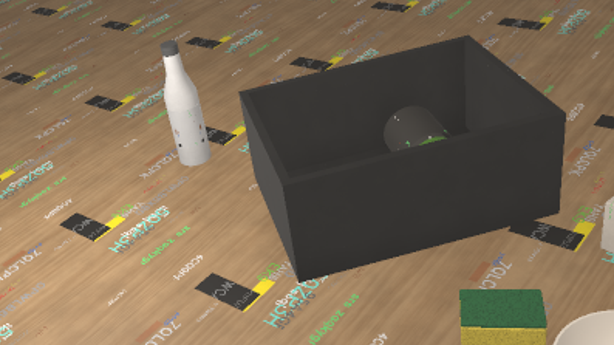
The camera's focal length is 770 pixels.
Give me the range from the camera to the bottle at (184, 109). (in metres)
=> 1.35 m
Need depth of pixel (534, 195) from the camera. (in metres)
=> 1.14 m
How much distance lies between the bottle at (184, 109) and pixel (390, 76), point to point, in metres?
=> 0.36 m
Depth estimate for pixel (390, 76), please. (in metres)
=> 1.31 m
